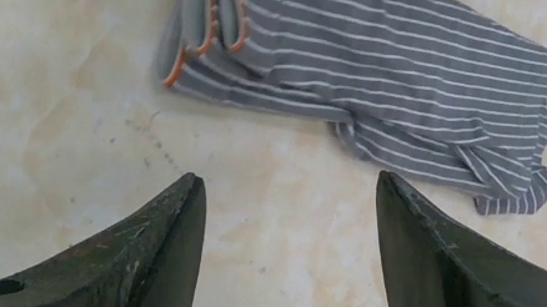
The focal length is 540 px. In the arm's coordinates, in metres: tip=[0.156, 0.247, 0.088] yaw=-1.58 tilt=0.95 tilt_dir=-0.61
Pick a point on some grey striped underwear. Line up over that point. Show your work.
Grey striped underwear: pixel (310, 34)
Going straight down, the gripper lands at: (167, 142)
Offset right in the picture ~ 0.052 m
Offset up in the picture ~ 0.042 m
Picture right, in the arm's axes = (cos(yaw), sin(yaw)) = (cos(-1.58), sin(-1.58)) = (-0.009, -1.000)
Picture up, in the arm's axes = (-sin(yaw), cos(yaw)) = (1.000, -0.009)
Move = offset right * picture right + offset up * picture up = 0.052 * (-0.009, -1.000) + 0.042 * (1.000, -0.009) = (0.042, -0.052) m
Goal = tip + move = (0.156, 0.247) + (0.042, -0.052) = (0.198, 0.195) m
Length of the move = sqrt(0.042**2 + (-0.052)**2) = 0.067 m
Lined up already (within 0.02 m)? 0.067 >= 0.02, so no
